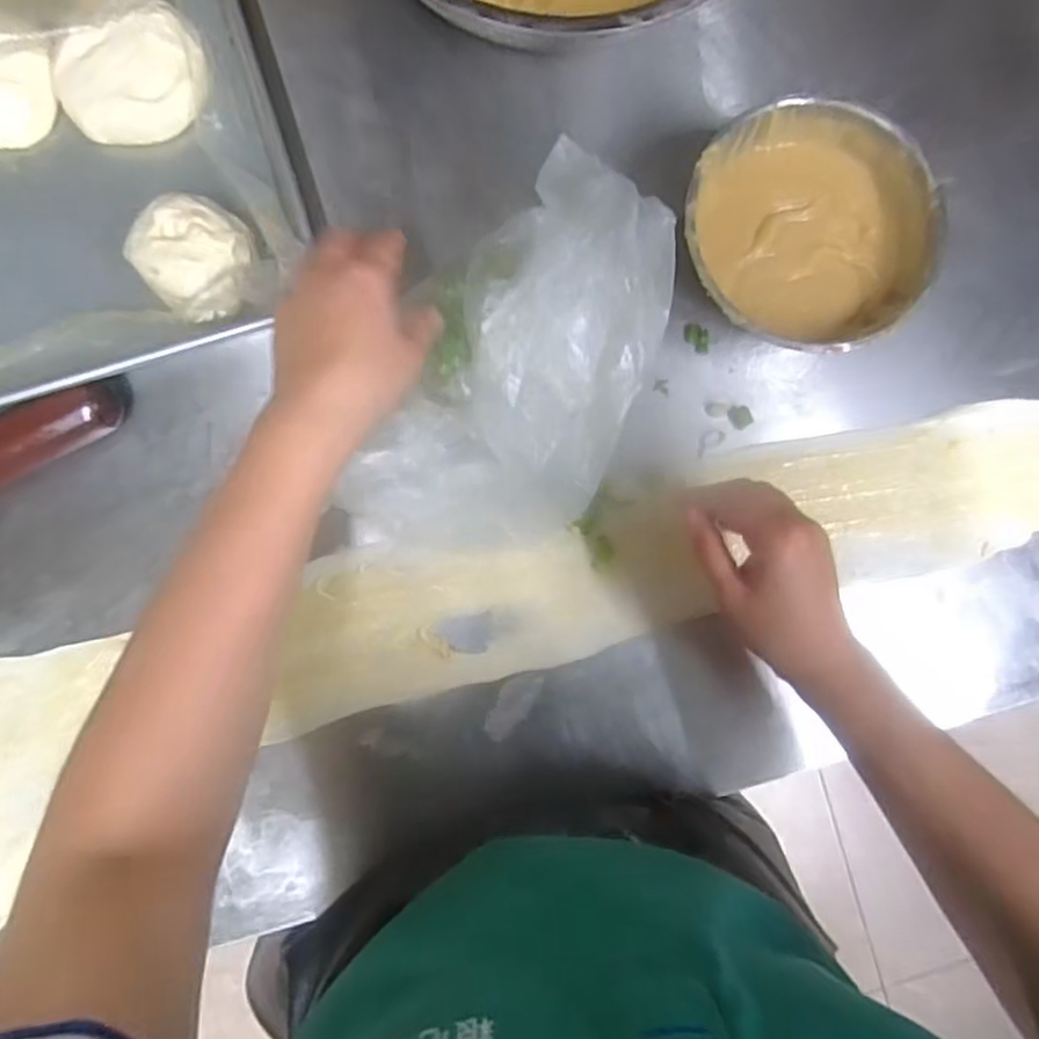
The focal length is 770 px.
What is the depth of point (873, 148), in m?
0.489
